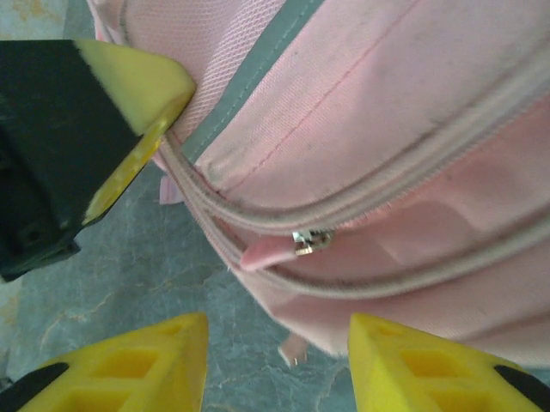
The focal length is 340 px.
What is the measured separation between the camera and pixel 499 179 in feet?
0.328

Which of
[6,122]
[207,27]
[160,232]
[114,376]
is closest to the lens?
[114,376]

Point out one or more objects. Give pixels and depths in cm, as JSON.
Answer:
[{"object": "pale zipper", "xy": [412, 172], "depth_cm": 9.7}]

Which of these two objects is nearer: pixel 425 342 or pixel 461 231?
pixel 425 342

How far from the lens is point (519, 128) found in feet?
0.305

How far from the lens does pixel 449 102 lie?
0.091 metres

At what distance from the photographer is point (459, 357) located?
67mm

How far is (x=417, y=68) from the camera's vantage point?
94 mm

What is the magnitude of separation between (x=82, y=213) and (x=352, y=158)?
85mm

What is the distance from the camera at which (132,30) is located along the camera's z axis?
0.149 m

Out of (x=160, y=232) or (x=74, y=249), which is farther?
(x=160, y=232)

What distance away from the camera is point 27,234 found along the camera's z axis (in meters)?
0.099

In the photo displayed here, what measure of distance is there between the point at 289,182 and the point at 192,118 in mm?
48

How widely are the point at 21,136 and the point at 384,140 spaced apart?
0.106 metres

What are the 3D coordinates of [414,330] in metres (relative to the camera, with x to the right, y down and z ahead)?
(0.032, 0.030, 0.078)

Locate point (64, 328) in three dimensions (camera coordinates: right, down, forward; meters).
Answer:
(-0.256, 0.149, 0.396)

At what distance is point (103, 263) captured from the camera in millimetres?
363

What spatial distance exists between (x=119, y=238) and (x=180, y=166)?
25.4 cm
